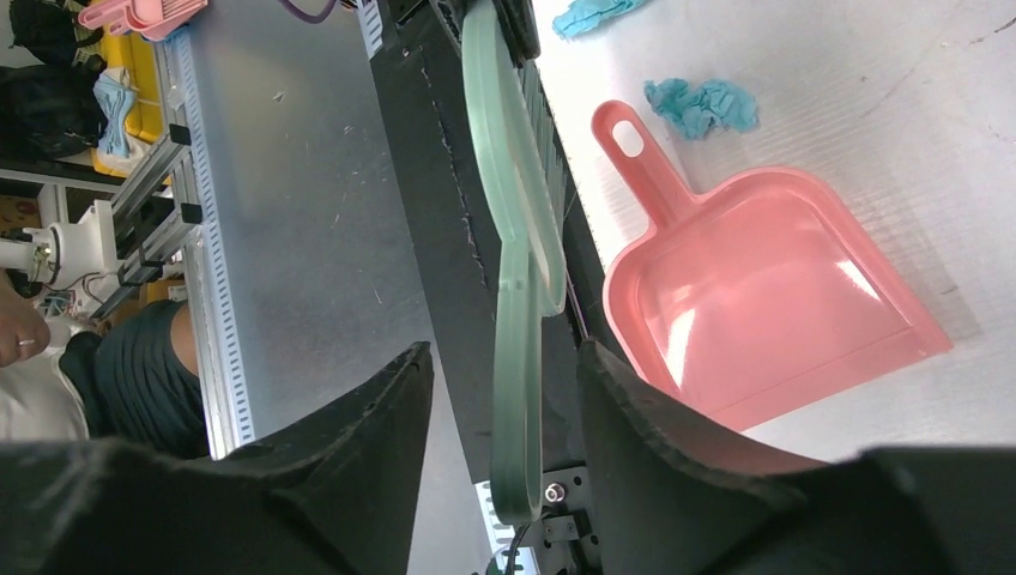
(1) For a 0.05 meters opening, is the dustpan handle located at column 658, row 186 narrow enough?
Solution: yes
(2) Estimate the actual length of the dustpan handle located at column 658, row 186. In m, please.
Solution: 0.083 meters
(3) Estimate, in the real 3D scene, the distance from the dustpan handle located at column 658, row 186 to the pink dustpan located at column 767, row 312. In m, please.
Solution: 0.095 meters
